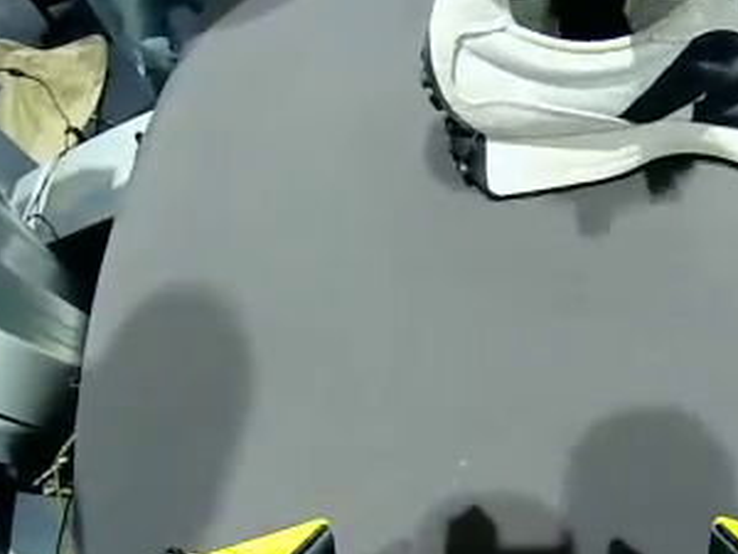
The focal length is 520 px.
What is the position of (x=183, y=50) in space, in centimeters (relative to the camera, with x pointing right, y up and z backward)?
(-19.2, 21.7, -45.3)

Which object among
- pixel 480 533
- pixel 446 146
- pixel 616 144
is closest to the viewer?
pixel 480 533

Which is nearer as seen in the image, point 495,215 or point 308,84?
point 495,215

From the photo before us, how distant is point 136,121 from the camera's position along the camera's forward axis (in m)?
0.840

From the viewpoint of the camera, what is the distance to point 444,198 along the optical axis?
0.903ft

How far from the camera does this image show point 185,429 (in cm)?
26.8

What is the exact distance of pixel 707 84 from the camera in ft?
0.610

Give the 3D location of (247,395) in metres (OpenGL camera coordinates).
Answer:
(-0.065, -0.058, -0.263)

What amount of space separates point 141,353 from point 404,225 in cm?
17.9

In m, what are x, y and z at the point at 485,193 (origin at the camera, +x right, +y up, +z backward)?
(0.060, 0.045, -0.268)

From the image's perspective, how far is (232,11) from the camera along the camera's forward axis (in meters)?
0.465

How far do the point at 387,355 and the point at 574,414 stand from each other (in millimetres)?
91

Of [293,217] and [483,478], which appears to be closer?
[483,478]

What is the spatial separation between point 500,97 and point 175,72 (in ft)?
1.158

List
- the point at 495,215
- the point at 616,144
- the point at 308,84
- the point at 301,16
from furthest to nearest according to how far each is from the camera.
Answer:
1. the point at 301,16
2. the point at 308,84
3. the point at 495,215
4. the point at 616,144

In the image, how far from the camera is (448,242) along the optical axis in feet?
0.860

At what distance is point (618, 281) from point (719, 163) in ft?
0.322

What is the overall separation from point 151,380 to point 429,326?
17.1 cm

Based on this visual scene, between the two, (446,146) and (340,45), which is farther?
(340,45)

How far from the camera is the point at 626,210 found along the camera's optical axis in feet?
0.781

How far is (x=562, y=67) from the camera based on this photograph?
0.191 meters

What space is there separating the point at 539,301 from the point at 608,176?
3.00 inches

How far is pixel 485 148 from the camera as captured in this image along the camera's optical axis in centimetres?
24.6
